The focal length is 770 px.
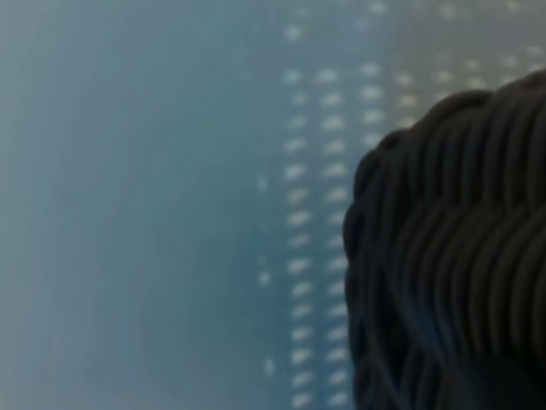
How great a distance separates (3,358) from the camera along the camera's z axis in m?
0.156

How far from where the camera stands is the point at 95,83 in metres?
0.155

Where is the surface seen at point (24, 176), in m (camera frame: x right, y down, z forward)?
(-0.049, -0.006, 0.150)

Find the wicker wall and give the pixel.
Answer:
[527,259]

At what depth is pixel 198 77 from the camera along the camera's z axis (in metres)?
0.167

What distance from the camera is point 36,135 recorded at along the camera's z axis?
150mm

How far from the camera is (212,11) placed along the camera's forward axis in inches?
6.49

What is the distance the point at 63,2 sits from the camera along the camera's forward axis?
5.78 inches

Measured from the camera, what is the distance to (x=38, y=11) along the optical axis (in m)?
0.145

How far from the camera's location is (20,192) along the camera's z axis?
15.1cm
